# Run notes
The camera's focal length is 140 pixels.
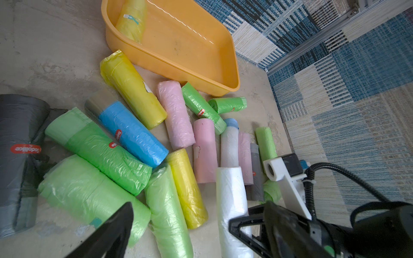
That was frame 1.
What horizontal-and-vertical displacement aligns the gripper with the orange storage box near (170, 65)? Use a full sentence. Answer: To point right at the orange storage box near (170, 65), I need to shift 2.3 inches to the left and 2.3 inches up.
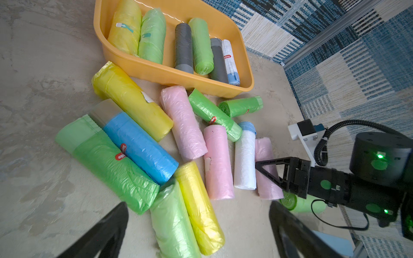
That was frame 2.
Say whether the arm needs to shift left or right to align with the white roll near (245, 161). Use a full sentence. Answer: The white roll near (245, 161) is positioned to the gripper's right.
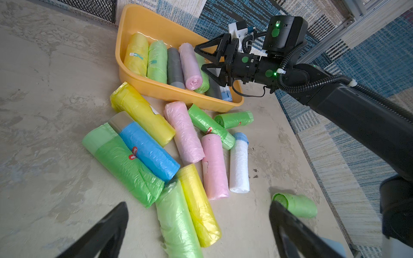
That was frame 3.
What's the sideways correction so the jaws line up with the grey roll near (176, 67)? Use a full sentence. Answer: I need to move sideways to line up with the grey roll near (176, 67), and the move is 2.4 inches to the left.
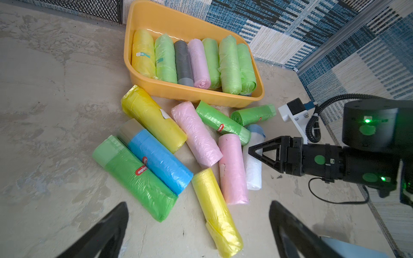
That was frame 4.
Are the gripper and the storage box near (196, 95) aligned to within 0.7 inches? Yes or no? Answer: yes
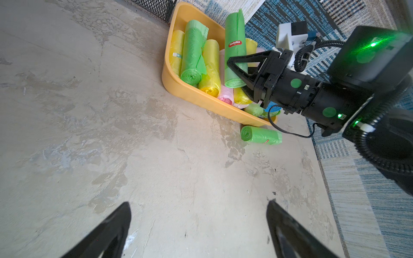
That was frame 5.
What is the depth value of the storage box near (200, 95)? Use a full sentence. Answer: The z-distance from the camera to the storage box near (200, 95) is 11.7 inches.
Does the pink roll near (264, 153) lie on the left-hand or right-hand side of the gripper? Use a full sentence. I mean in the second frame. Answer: The lateral correction needed for the pink roll near (264, 153) is to the right.
